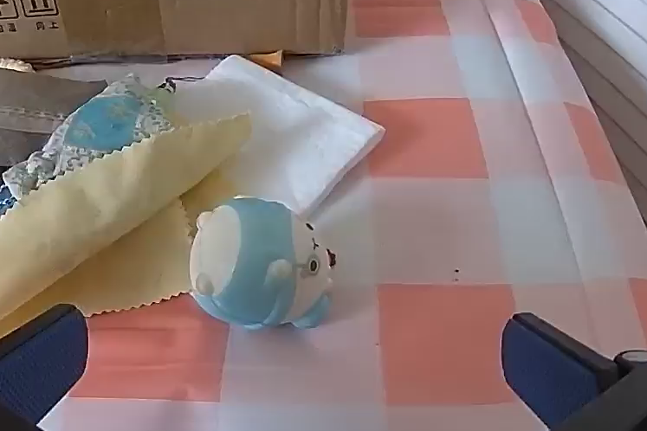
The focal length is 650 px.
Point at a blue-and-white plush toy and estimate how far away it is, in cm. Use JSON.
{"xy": [263, 265], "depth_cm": 21.1}
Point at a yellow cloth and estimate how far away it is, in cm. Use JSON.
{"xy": [94, 221], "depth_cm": 23.9}
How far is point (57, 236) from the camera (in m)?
0.230
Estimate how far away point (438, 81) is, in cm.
34.0
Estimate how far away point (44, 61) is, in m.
0.350
